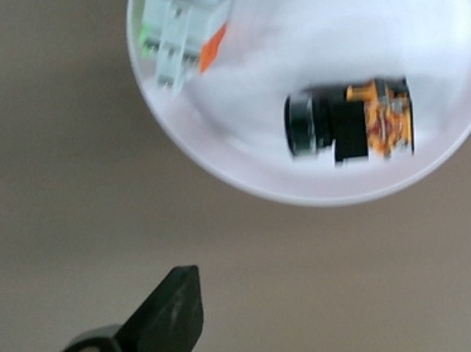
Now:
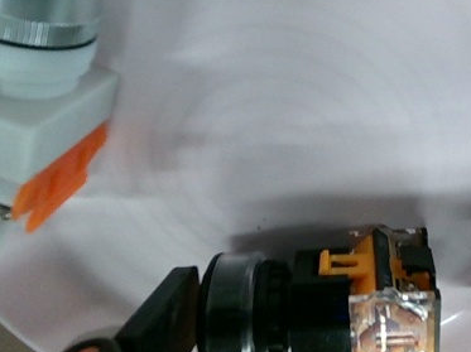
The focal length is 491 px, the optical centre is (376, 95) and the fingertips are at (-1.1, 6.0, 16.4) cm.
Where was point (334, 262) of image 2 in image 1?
[355, 90]
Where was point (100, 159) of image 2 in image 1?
[221, 45]
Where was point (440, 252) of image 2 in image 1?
[413, 92]
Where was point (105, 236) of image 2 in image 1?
[222, 92]
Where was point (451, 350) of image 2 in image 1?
[422, 149]
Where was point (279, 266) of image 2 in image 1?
[323, 101]
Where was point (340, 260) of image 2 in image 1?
[358, 89]
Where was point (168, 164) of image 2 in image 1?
[259, 46]
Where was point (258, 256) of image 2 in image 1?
[312, 94]
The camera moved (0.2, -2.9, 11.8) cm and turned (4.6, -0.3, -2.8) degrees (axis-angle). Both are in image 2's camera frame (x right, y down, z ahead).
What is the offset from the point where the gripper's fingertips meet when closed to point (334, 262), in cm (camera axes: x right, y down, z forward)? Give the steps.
In image 1: (355, 90)
Lens distortion: small
With the camera's turn undone = (355, 90) rotated by (-4.6, 0.3, 2.8) degrees = (357, 128)
Shift in y = 128 - 262 = -134 px
Pixels from centre = 128 - 95 = 33 px
Depth = (focal length · move down - pixels from centre · move ahead) / shift = (491 · (-2.9) - 33 · 11.8) / (-134) = (-1423.9 - 389.4) / (-134) = -1813.3 / (-134) = 13.5 cm
Right of the camera = (x - centre x) · depth / focal length = (334 - 376) · 13.5 / 491 = -1.2 cm
Down from the camera = (y - centre y) · depth / focal length = (262 - 95) · 13.5 / 491 = 4.6 cm
Offset = (right, down, depth) - fingertips = (-1.2, 4.6, 13.5) - (-1.1, 6.0, 16.4) = (-0.1, -1.4, -2.9) cm
If I closed now, would that point be between the fingertips? maybe
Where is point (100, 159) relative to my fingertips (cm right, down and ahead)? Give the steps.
In image 1: (221, 45)
Lens distortion: small
With the camera's turn undone = (221, 45) rotated by (-4.6, 0.3, 2.8) degrees = (226, 77)
Shift in x = 226 - 100 = 126 px
Pixels from centre = 226 - 376 = -150 px
Depth = (focal length · move right - pixels from centre · move ahead) / shift = (491 · 0.2 - (-150) · 11.8) / 126 = (98.2 - (-1770)) / 126 = 1868.2 / 126 = 14.8 cm
Right of the camera = (x - centre x) · depth / focal length = (100 - 376) · 14.8 / 491 = -8.3 cm
Down from the camera = (y - centre y) · depth / focal length = (159 - 95) · 14.8 / 491 = 1.9 cm
Offset = (right, down, depth) - fingertips = (-8.3, 1.9, 14.8) - (-1.1, 6.0, 16.4) = (-7.2, -4.1, -1.6) cm
If I closed now, would that point be between the fingertips? no
